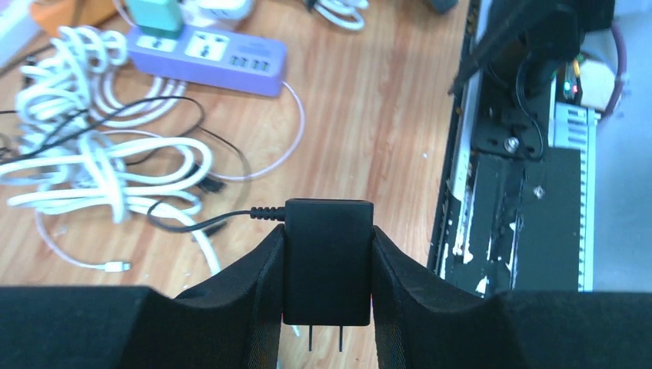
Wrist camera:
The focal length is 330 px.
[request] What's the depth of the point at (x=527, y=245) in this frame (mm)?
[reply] 297
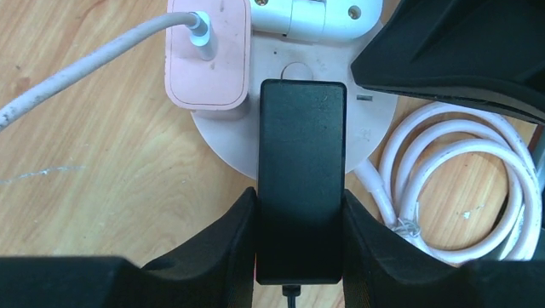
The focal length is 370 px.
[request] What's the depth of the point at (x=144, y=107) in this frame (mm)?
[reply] 190
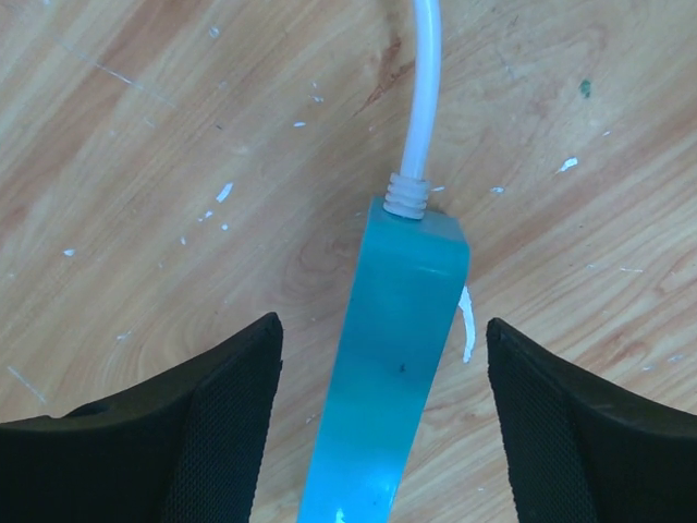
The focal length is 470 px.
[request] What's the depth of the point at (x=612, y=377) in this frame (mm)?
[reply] 186
